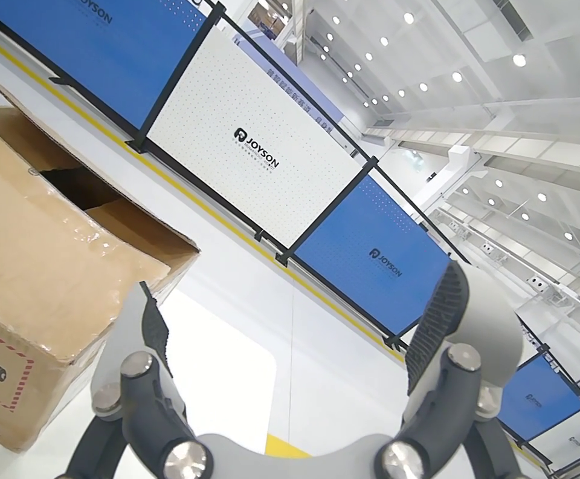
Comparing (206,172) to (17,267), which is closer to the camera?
(17,267)

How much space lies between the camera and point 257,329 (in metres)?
1.641

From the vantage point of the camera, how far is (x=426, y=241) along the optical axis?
250.3cm

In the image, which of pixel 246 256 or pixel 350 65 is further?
pixel 350 65

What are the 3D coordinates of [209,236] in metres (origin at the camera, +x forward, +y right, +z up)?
(2.067, -0.570, -0.014)

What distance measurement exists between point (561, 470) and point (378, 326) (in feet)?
11.176

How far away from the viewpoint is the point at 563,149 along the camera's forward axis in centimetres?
468.5

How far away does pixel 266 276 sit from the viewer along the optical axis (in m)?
2.180

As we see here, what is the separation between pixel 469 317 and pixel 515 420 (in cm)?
449.8

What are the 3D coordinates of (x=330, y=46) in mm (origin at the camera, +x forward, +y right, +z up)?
(6752, 906, 4384)

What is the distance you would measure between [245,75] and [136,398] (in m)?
2.428

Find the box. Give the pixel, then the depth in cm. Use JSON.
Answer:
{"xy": [20, 272], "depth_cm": 23.1}

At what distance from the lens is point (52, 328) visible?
219 mm

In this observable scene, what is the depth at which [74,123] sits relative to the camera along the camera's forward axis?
1.985 metres

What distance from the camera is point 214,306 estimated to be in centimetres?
155.9

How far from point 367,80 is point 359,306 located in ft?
20.292

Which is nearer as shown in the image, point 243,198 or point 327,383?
point 327,383

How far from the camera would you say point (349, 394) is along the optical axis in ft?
5.737
